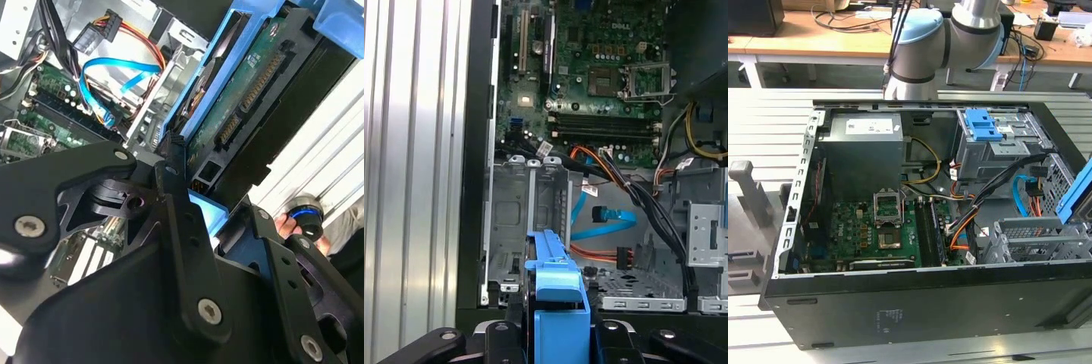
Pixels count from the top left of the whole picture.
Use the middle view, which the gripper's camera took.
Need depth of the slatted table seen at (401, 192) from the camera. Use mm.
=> 439 mm
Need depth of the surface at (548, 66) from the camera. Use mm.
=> 374 mm
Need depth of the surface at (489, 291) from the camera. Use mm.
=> 281 mm
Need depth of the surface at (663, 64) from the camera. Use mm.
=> 435 mm
